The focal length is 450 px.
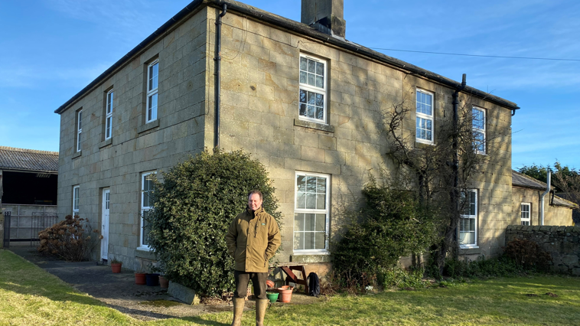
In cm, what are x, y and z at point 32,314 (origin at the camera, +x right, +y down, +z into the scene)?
(-380, 224, 665)

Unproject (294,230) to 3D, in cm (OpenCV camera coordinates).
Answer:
(11, 150, 998)

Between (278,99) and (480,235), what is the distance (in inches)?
333

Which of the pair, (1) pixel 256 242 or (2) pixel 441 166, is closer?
(1) pixel 256 242

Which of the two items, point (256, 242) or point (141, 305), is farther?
point (141, 305)

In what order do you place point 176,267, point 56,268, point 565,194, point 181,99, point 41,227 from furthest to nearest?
point 565,194 > point 41,227 > point 56,268 > point 181,99 > point 176,267

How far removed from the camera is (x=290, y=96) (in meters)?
10.0

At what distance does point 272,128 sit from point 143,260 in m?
4.50

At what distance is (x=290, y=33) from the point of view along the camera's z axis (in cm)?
1012

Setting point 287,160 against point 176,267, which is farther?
point 287,160

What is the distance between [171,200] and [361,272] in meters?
4.71

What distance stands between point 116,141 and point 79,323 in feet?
24.0

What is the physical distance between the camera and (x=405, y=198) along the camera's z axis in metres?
11.0

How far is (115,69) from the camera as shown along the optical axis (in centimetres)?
1298

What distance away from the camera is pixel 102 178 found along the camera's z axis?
13656 mm

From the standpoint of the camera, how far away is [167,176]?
817cm

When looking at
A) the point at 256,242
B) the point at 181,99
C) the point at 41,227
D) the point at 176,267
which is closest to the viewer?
the point at 256,242

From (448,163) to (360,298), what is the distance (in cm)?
557

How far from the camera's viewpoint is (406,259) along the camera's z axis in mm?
11898

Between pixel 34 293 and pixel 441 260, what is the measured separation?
976 cm

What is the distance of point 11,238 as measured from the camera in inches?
839

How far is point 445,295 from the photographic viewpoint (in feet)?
31.6

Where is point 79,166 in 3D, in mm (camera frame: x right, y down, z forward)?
(-7413, 121, 15844)
